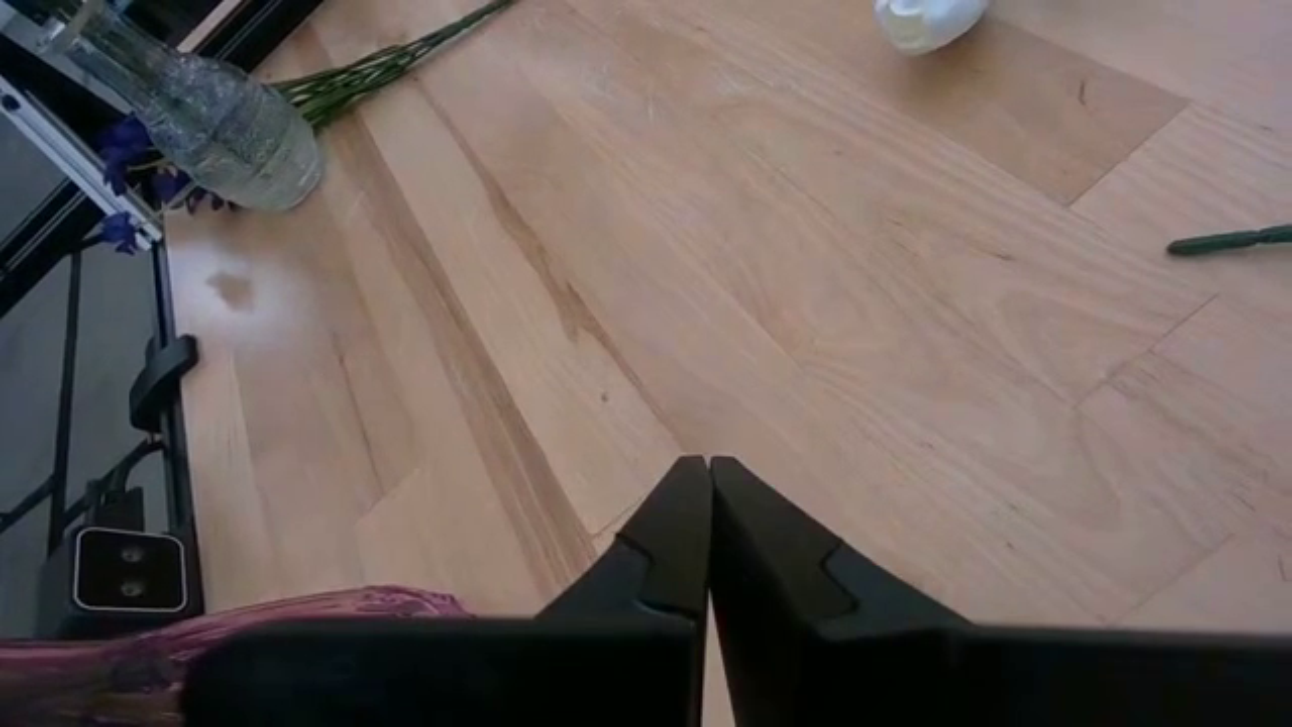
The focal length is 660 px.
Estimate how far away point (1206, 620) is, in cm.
14.9
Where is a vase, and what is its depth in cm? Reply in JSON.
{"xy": [231, 132], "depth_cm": 37.1}
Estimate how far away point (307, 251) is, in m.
0.390
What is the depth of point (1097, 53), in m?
0.217
